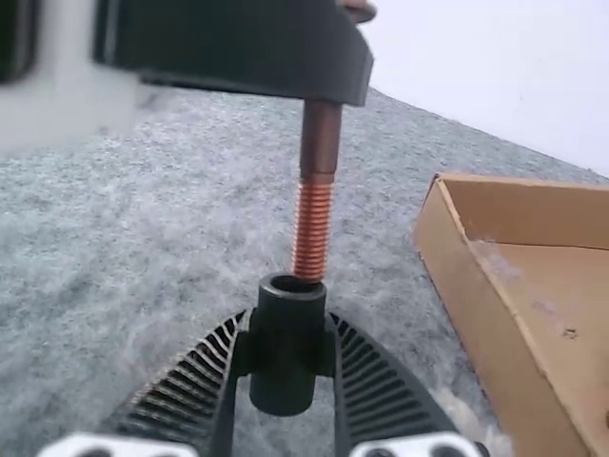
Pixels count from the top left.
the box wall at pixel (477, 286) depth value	170mm
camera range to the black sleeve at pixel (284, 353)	111mm
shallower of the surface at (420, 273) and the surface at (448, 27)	the surface at (420, 273)
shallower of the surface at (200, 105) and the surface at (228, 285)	the surface at (228, 285)
